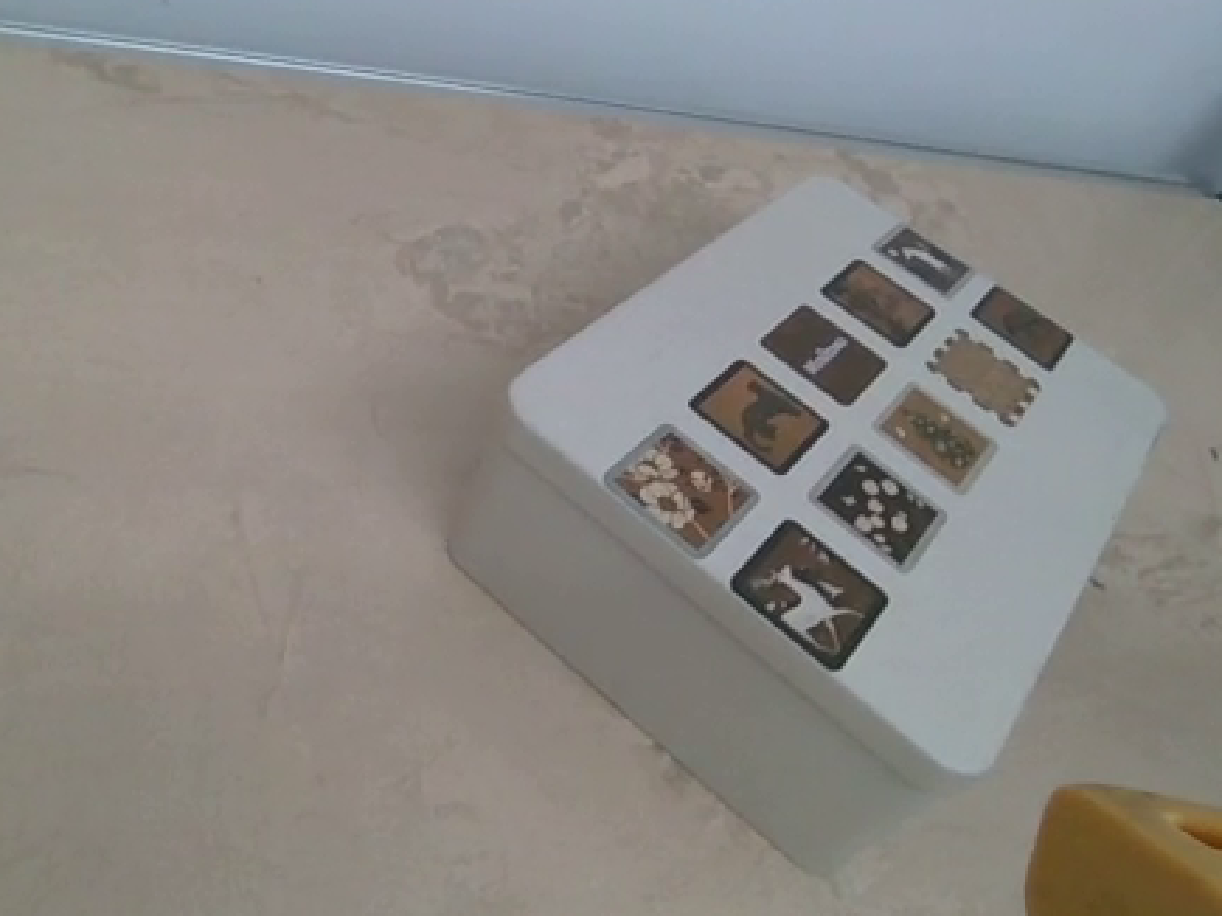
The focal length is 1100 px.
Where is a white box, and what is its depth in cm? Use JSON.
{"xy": [838, 706], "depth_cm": 30.9}
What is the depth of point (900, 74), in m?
0.781
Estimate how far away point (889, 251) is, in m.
0.461
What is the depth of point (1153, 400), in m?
0.443
